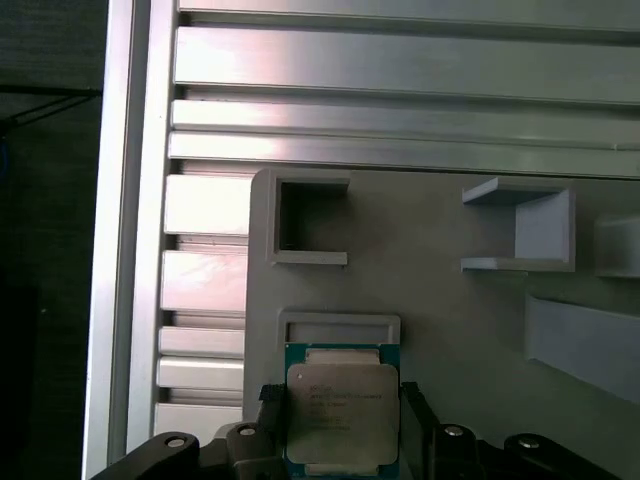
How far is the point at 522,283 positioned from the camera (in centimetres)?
19.9

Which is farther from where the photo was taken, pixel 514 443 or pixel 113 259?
pixel 113 259

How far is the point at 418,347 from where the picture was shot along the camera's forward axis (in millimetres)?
198

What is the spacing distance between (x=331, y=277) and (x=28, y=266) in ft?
3.812

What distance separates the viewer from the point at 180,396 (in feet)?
0.680

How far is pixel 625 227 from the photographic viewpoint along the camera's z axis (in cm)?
18.3

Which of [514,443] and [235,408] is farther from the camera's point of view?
[235,408]

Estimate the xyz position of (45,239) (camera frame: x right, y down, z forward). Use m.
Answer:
(-0.735, -0.013, 1.059)

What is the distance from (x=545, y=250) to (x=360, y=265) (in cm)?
8.4

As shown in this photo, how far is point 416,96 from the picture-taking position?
8.27 inches

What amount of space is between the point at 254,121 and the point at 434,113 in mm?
96

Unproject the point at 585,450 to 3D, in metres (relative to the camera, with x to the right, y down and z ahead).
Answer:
(0.134, 0.104, 0.197)

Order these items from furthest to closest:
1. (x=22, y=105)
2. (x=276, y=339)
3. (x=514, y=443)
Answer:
(x=22, y=105) → (x=276, y=339) → (x=514, y=443)

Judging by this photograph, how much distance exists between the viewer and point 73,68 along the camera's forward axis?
1081 mm

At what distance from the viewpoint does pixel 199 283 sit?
0.207 metres

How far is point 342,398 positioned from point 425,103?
0.154 meters

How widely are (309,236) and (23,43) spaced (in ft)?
4.331

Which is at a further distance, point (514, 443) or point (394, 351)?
point (394, 351)

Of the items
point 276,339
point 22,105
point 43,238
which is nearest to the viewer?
point 276,339

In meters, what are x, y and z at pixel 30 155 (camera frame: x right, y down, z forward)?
(-0.783, -0.242, 1.068)

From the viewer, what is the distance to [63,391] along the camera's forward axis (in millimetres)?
1036

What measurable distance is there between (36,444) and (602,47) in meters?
1.368

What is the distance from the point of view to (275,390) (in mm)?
150
